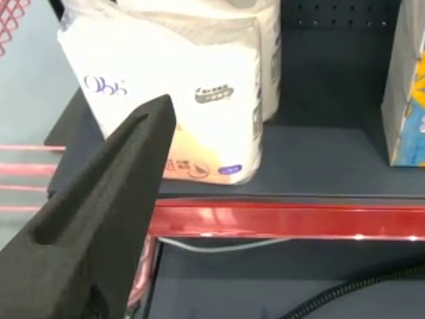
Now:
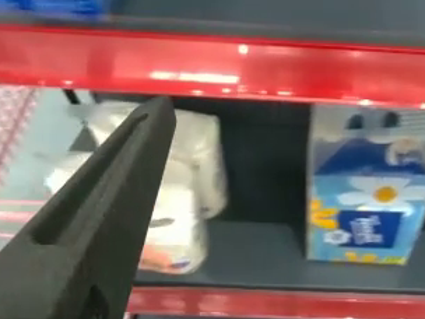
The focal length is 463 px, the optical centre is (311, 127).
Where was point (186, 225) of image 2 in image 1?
[247, 103]
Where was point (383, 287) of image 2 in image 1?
out of view
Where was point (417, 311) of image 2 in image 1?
out of view
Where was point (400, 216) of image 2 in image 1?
out of view
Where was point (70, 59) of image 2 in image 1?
out of view
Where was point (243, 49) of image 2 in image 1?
out of view
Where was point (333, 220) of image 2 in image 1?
out of view
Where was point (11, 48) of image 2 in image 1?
out of view
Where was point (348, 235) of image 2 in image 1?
out of view
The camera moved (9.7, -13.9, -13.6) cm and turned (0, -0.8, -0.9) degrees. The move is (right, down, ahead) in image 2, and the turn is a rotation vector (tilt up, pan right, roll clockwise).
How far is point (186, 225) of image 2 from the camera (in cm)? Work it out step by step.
Match in image 1: (247, 103)
Lens distortion: small
With the camera's turn undone = (247, 103) rotated by (0, 0.8, 0.9) degrees = (254, 102)
Disparity in y = 102 - 225 = -123 px
Pixels from centre = 102 - 127 = -25 px
Depth = (focal length · move down - pixels from centre · move ahead) / disparity = (463 · (-13.9) - (-25) · (-13.6)) / (-123) = (-6435.7 - 340) / (-123) = -6775.7 / (-123) = 55.1 cm
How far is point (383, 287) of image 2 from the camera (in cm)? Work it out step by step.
Match in image 1: out of view, so can't triangulate
Depth ≈ 61.9 cm
